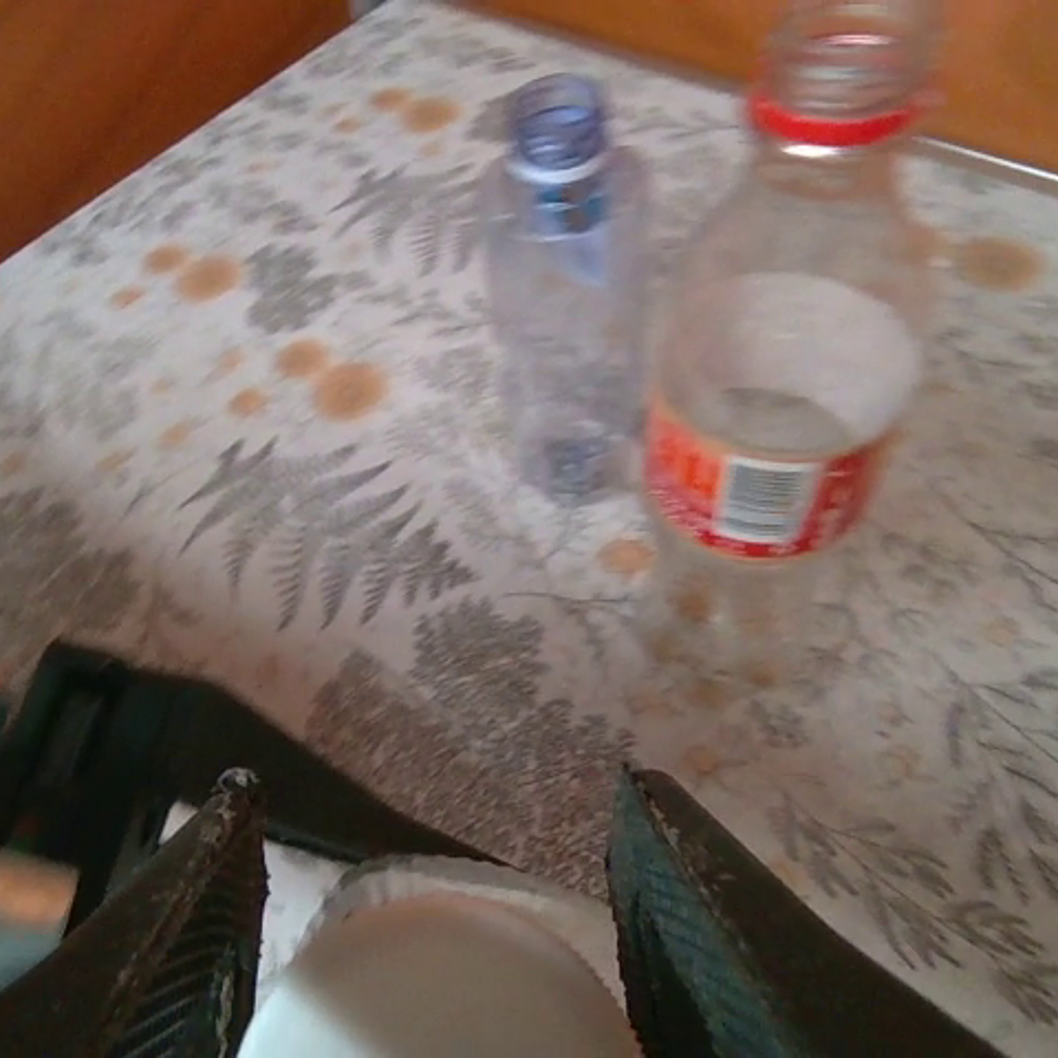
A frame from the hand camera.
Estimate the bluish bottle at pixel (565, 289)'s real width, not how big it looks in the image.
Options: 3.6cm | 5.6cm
5.6cm
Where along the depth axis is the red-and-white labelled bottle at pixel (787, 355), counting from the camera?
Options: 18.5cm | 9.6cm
18.5cm
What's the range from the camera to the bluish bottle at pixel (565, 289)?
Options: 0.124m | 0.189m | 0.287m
0.287m
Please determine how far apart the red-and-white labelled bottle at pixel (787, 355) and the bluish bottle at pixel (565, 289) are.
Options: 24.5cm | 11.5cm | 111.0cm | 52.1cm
11.5cm
